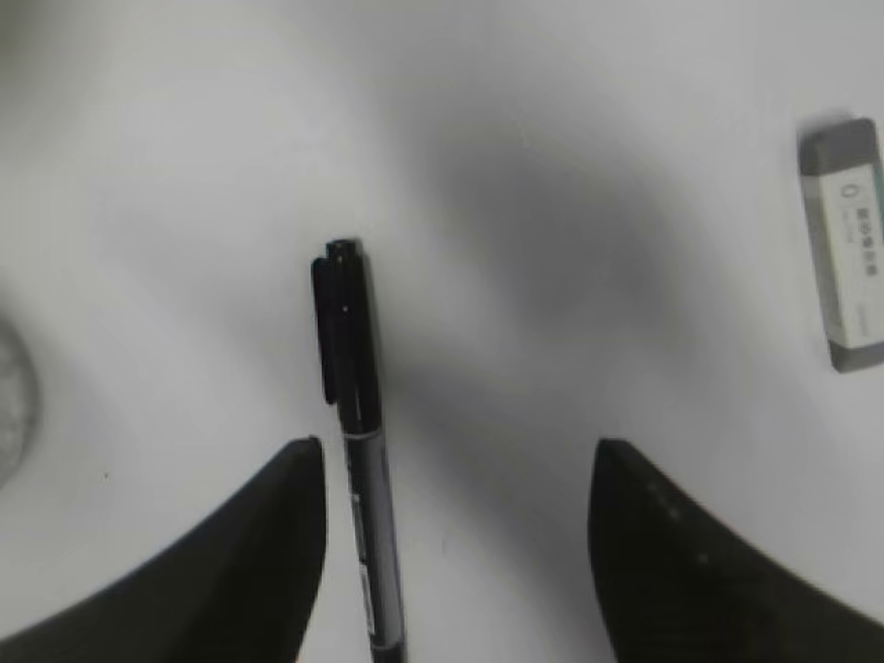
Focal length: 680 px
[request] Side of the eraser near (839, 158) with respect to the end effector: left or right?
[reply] Right.
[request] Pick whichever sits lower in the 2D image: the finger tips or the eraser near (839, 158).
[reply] The finger tips.
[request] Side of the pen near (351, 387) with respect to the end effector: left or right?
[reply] Left.
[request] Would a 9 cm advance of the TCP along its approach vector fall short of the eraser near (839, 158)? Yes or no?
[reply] No.
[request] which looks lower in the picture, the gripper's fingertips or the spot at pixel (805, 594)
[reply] The spot at pixel (805, 594).
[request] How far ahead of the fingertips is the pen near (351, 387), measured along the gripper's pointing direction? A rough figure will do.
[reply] 6 cm.
